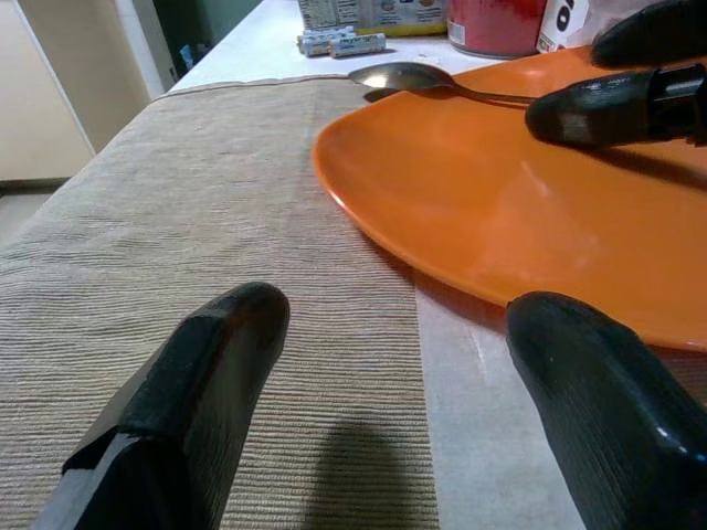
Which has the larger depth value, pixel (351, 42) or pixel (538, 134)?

pixel (351, 42)

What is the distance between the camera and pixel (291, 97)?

approximately 11.6 in

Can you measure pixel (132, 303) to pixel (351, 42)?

approximately 11.8 in

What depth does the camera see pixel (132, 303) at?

approximately 5.8 in

